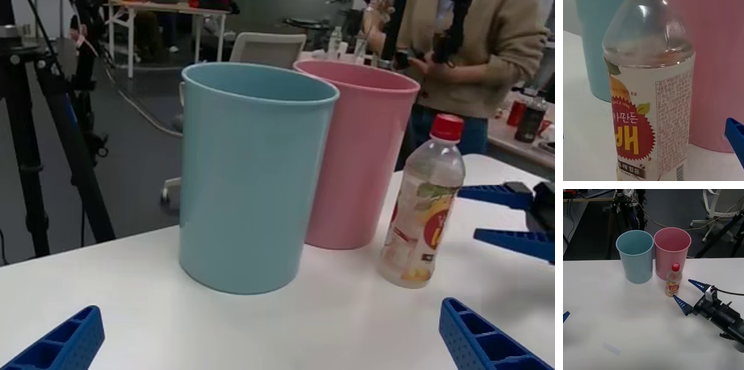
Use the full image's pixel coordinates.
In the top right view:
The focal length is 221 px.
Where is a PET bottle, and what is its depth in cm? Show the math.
Pixel: (649, 96)
Edge pixels: (609, 82), (693, 73)
Size in the image = √((693 - 609)² + (82 - 73)²) = 84 px
True size ≈ 5.9 cm
Depth = focal length × true size / size in the image = 221 × 5.9 / 84 = 15.5 cm
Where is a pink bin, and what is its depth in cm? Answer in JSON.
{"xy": [734, 34], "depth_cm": 19.0}
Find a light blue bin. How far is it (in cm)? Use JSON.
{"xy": [594, 18], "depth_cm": 29.4}
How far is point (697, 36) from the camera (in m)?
0.205
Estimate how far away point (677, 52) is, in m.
0.140
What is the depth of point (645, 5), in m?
0.137
